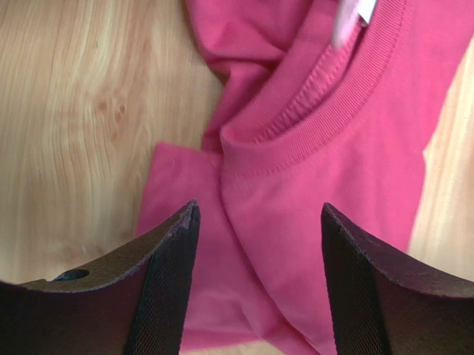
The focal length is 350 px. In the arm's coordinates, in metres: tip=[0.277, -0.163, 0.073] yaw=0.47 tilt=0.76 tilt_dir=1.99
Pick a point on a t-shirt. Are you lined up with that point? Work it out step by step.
T-shirt: at (323, 122)
Where the gripper would land if lowered straight down: (257, 197)
Error right in the image ≈ 0.031 m
Error up in the image ≈ 0.039 m
Image right, in the arm's axes = (cos(yaw), sin(yaw)) = (cos(0.47), sin(0.47)) = (0.892, 0.453)
Image up, in the arm's axes = (-sin(yaw), cos(yaw)) = (-0.453, 0.892)
Move = error right × image right + error up × image up = 0.031 × (0.892, 0.453) + 0.039 × (-0.453, 0.892) = (0.010, 0.049) m
New position = tip + move = (0.277, -0.163) + (0.010, 0.049) = (0.287, -0.114) m
Length of the move = √(0.010² + 0.049²) = 0.050 m
Lined up (within 0.02 m)? 0.050 ≥ 0.02, so no
